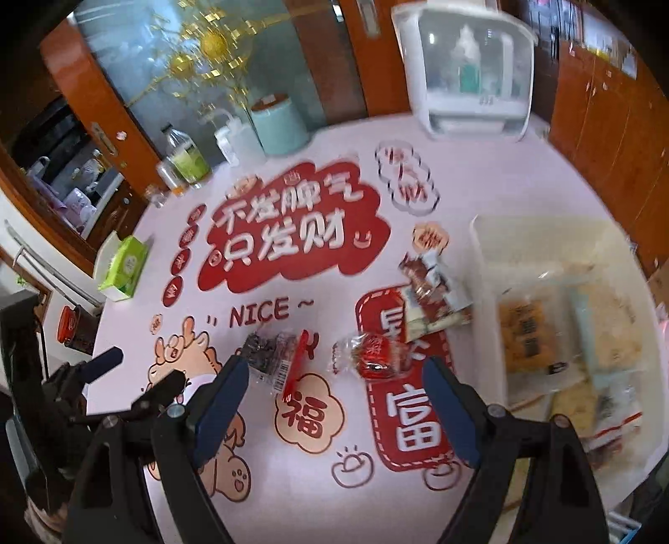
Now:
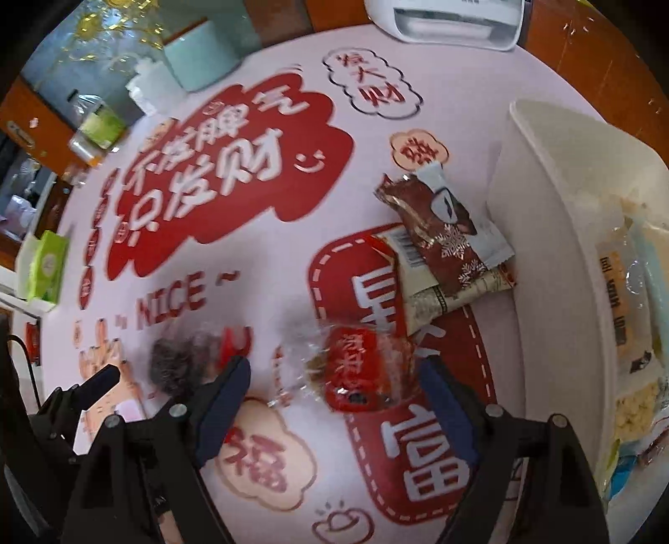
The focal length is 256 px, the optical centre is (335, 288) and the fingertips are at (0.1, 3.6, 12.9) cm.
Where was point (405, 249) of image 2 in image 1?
[410, 298]
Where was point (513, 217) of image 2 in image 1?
[472, 283]
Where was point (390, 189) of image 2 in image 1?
[407, 264]
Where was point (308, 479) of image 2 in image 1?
[337, 428]
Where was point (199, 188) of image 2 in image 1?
[285, 242]
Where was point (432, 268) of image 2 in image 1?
[423, 309]
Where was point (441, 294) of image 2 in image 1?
[426, 322]
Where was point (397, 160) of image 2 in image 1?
[415, 243]
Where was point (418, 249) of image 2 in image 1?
[416, 298]
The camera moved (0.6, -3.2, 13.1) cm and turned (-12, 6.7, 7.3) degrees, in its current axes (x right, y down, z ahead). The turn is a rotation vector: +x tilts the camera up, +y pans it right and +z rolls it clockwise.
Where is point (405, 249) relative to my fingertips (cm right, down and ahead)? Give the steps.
In image 1: (410, 298)
Lens distortion: small
With the camera's turn undone = (410, 298) rotated by (12, -6.7, -7.3) degrees = (377, 237)
Disparity in x = 377 - 405 = -28 px
Pixels from centre = 377 - 335 = 42 px
Depth = (focal length * move right - pixels from centre * move ahead) / disparity = (256 * 0.6 - 42 * 13.1) / (-28) = (153.6 - 550.2) / (-28) = -396.6 / (-28) = 14.2 cm
Right of the camera ≈ 4.0 cm
Down from the camera ≈ -2.2 cm
From the fingertips = (right, down, depth) - fingertips = (4.0, -2.2, 14.2) - (0.1, 3.6, 12.9) = (3.9, -5.8, 1.3) cm
Between the fingers? no
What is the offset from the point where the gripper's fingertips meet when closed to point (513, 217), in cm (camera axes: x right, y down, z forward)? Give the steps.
In image 1: (472, 283)
Lens distortion: too large to triangulate
Depth ≈ 12.2 cm
Right of the camera ≈ 10.7 cm
Down from the camera ≈ -4.2 cm
From the fingertips = (right, down, depth) - fingertips = (10.7, -4.2, 12.2) - (0.1, 3.6, 12.9) = (10.6, -7.8, -0.7) cm
Between the fingers? no
